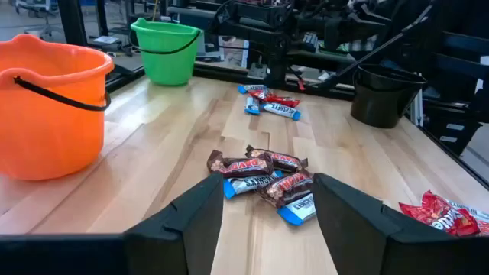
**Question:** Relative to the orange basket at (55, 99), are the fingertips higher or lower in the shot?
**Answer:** Lower

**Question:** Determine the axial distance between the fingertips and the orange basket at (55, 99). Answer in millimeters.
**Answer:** 129mm

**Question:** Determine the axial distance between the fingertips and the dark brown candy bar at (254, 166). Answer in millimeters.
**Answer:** 215mm

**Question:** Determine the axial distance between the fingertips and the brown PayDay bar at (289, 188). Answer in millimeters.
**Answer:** 174mm

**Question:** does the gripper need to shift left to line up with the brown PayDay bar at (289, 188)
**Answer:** No

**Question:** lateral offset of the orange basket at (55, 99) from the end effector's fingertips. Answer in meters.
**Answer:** Left by 0.188m

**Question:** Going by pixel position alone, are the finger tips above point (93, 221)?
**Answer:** Yes

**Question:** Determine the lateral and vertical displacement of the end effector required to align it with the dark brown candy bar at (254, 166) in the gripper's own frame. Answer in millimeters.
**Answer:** Left by 1mm, down by 98mm

